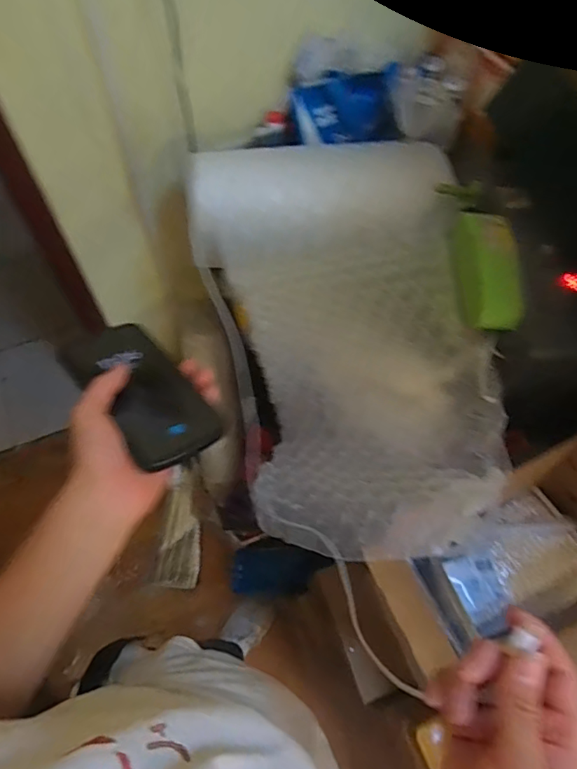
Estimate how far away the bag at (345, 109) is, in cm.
85.3
